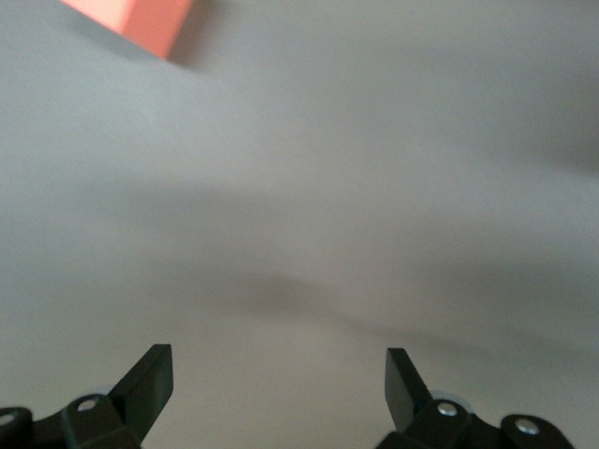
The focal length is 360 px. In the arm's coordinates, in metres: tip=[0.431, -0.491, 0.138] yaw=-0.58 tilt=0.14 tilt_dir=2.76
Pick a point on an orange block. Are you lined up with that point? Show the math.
Orange block: at (151, 23)
Going straight down, the gripper lands at: (313, 282)
Gap right in the picture ≈ -0.113 m
Gap up in the picture ≈ 0.202 m
Picture right, in the arm's axes = (cos(yaw), sin(yaw)) = (cos(-0.58), sin(-0.58)) = (0.836, -0.548)
Picture up, in the arm's axes = (-sin(yaw), cos(yaw)) = (0.548, 0.836)
Move = gap right * picture right + gap up * picture up = -0.113 * (0.836, -0.548) + 0.202 * (0.548, 0.836) = (0.016, 0.231) m
New position = tip + move = (0.431, -0.491) + (0.016, 0.231) = (0.447, -0.260) m
Distance to move = sqrt(0.016^2 + 0.231^2) = 0.232 m
Lined up (within 0.02 m)? 0.232 >= 0.02, so no
